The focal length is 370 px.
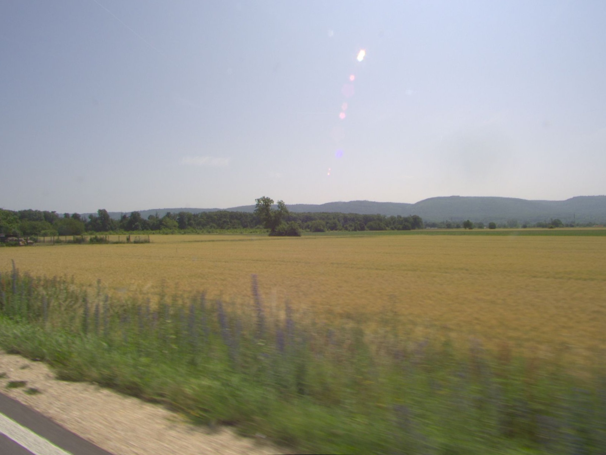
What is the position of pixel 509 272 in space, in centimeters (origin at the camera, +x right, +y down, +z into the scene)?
(972, 205, 1730)

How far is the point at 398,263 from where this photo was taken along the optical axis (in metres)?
21.6

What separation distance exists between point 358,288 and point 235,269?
8.93 m

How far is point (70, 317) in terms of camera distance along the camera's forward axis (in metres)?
6.52

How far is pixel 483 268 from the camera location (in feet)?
64.3

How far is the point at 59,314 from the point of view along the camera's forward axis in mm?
7989

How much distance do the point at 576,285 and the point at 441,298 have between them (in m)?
6.40

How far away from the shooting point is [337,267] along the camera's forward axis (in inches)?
793

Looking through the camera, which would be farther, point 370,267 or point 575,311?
point 370,267

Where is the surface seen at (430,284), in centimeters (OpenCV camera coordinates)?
(486, 212, 1411)

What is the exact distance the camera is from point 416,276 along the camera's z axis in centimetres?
1632

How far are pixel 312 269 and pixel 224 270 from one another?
465 cm

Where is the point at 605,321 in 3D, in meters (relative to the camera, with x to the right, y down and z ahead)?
(6.82, 2.04, 8.24)

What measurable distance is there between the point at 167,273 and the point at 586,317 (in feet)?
53.5

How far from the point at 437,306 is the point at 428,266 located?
10885mm

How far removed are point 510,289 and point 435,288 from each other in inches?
109

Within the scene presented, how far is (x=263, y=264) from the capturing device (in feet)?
74.3

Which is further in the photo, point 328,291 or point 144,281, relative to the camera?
point 144,281

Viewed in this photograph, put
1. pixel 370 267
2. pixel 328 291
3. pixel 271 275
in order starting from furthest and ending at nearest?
pixel 370 267, pixel 271 275, pixel 328 291

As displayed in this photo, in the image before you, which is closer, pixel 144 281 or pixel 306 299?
pixel 306 299

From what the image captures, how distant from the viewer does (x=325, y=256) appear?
28780 millimetres

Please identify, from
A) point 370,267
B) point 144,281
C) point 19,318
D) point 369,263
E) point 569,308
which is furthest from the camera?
point 369,263

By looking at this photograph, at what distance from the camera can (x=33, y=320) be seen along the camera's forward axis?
7.40m
